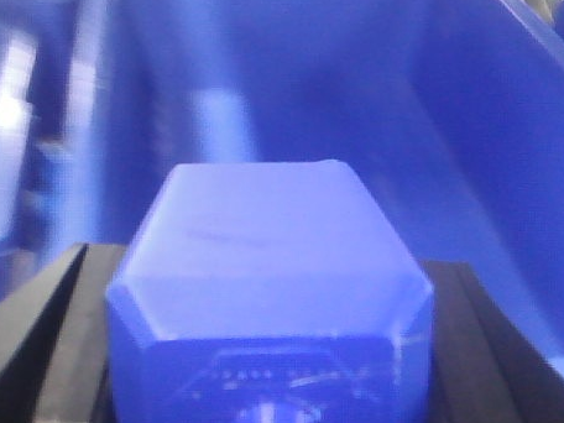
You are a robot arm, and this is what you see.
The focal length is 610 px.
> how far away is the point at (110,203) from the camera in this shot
36.6 cm
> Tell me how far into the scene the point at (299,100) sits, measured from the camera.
66.5 cm
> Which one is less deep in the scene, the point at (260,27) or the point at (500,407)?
the point at (500,407)
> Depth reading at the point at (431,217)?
55.3 cm
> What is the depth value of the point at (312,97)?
66.9 cm
